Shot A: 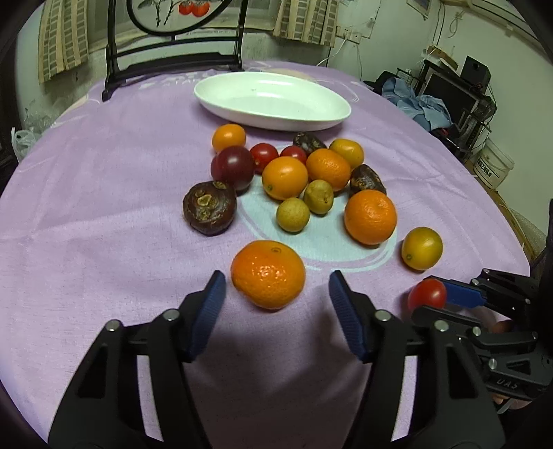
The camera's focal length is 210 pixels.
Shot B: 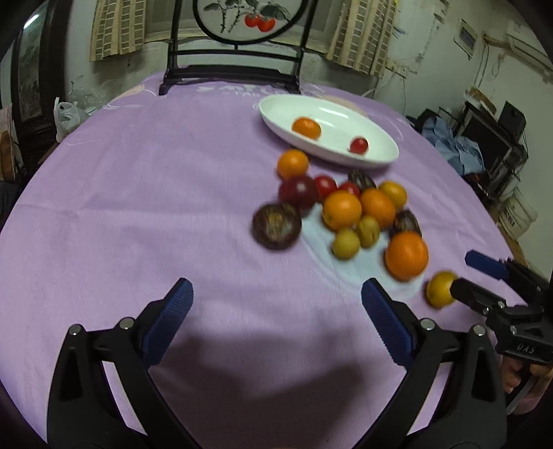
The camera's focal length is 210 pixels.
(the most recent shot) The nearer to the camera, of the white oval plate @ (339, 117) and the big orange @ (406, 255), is the big orange.
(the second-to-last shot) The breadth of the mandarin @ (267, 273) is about 4.1 centimeters.
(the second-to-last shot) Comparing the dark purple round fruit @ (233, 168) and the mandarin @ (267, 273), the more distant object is the dark purple round fruit.
